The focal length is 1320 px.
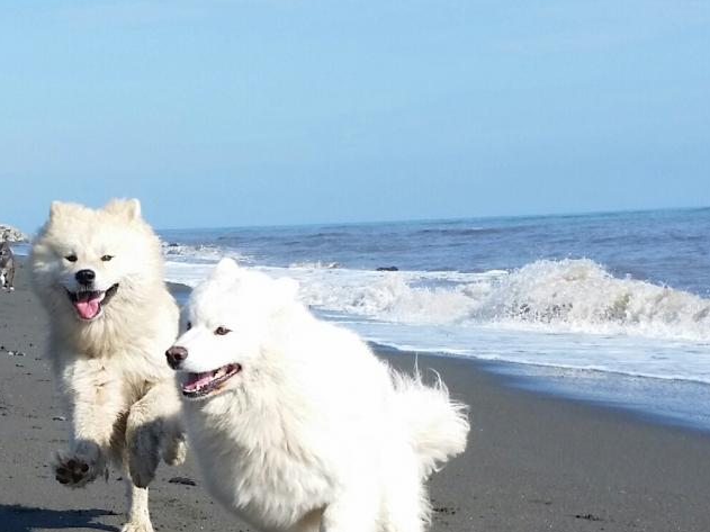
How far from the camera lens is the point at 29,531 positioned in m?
6.05

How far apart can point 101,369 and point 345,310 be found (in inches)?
647

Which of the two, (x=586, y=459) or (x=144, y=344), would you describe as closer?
(x=144, y=344)

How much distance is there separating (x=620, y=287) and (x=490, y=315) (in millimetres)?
2079

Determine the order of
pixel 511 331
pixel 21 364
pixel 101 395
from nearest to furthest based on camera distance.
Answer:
pixel 101 395, pixel 21 364, pixel 511 331

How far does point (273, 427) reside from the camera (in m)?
4.63

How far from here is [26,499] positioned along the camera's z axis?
659cm

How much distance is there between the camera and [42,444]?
7821 mm

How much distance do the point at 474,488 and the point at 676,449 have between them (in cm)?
193

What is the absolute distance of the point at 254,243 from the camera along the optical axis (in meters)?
66.4

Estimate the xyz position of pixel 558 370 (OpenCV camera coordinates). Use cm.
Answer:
(205, 106, 1331)

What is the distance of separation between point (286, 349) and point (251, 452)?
1.27 feet

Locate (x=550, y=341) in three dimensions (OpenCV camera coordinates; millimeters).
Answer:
(2478, 956, 16734)

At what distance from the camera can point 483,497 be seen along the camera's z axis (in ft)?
23.3

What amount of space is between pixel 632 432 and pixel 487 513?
286cm

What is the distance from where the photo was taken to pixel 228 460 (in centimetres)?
470

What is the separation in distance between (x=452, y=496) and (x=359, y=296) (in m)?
17.0

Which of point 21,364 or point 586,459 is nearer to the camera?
point 586,459

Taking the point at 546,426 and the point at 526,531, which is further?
the point at 546,426

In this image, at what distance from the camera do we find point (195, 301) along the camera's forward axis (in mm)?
4694

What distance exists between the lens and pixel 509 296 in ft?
69.2

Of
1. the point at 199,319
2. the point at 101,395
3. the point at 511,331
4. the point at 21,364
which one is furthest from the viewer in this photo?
the point at 511,331

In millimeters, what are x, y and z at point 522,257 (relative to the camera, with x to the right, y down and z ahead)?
(4857, -255, 38416)
